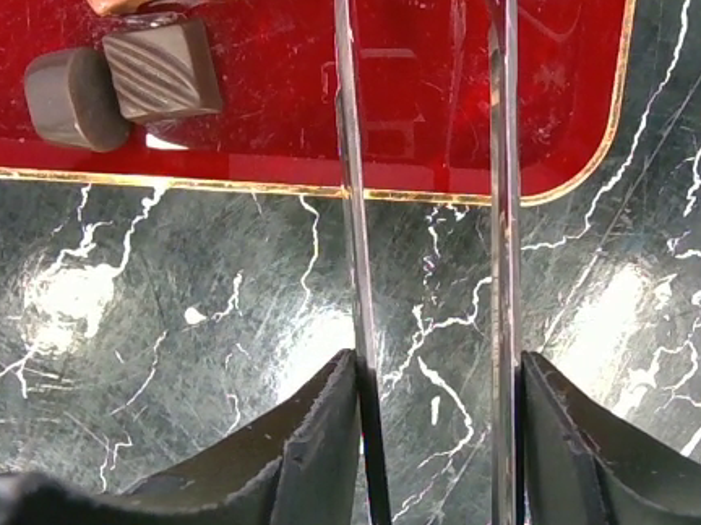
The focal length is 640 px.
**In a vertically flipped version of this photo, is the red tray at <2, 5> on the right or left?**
Left.

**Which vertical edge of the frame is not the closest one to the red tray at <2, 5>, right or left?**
Right.

